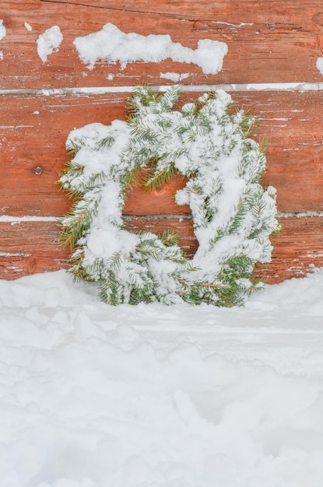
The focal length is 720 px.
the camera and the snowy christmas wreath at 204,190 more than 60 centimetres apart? yes
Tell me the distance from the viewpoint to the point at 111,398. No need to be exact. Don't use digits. one hundred six centimetres
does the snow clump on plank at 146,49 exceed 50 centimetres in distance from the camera yes
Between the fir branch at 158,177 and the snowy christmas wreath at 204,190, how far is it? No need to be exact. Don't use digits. nine centimetres
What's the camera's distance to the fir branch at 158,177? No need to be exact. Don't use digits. one hundred thirty centimetres
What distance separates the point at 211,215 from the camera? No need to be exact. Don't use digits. one hundred thirty centimetres
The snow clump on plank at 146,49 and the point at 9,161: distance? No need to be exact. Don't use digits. thirty-two centimetres
